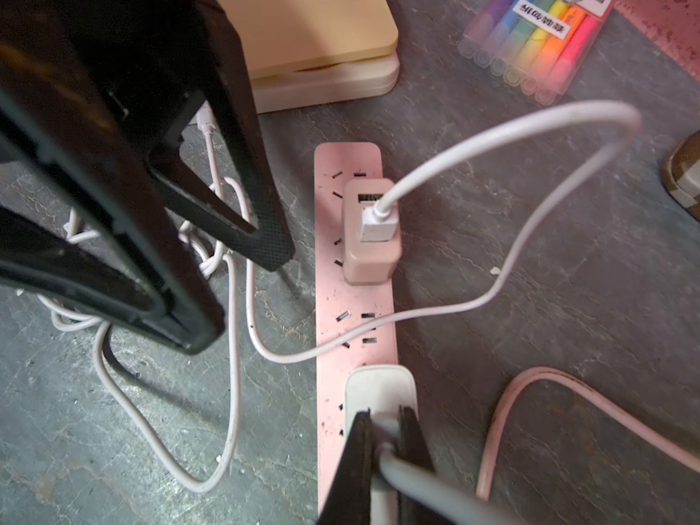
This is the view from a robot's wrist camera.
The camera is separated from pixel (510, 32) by 25.2 cm.
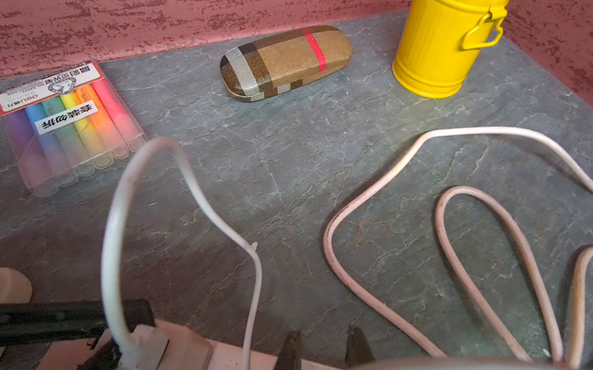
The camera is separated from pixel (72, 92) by 30.4 cm.
